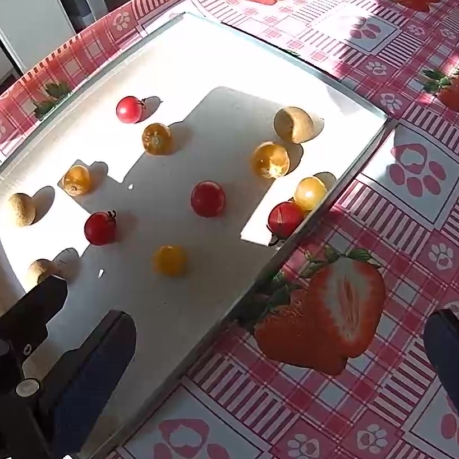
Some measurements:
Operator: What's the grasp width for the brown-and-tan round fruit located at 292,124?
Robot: about 0.028 metres
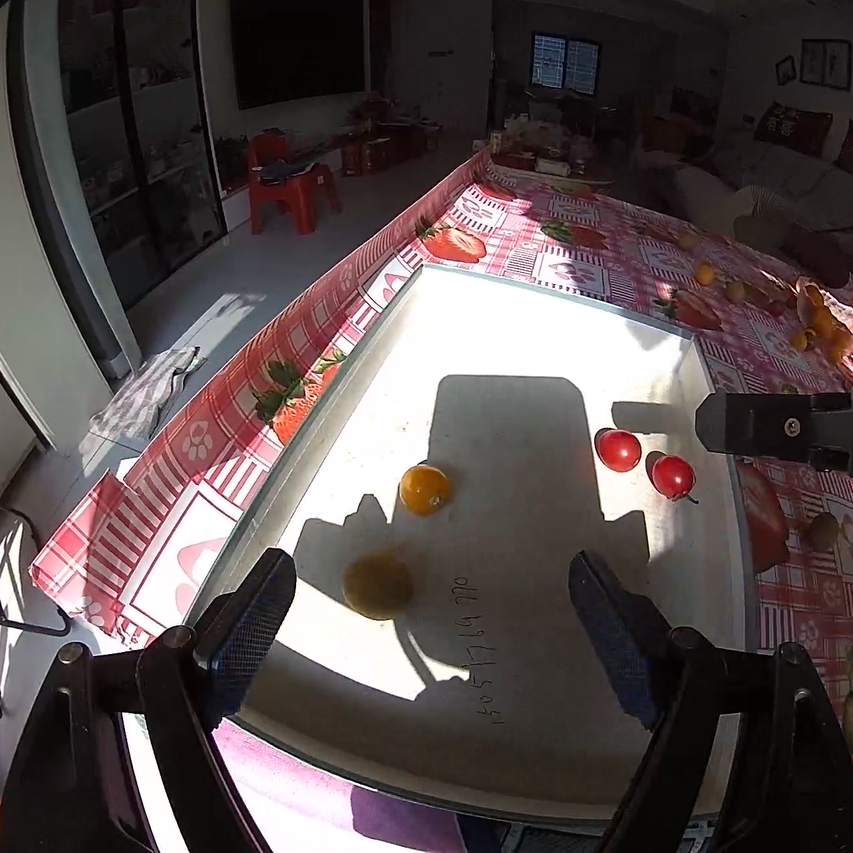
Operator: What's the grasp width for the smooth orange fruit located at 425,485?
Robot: about 0.022 metres
